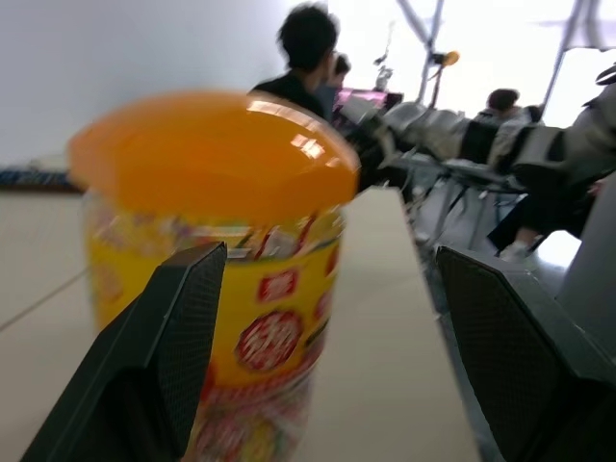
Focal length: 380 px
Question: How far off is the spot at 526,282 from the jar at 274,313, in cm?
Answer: That's roughly 9.8 centimetres.

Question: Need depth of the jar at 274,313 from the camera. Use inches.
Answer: That's 5.9 inches.

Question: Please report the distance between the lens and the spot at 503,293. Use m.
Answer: I'd estimate 0.071 metres.

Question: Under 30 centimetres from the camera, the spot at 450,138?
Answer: no

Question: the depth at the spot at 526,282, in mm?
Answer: Approximately 72 millimetres.

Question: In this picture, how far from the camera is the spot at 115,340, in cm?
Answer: 6.0 centimetres from the camera.

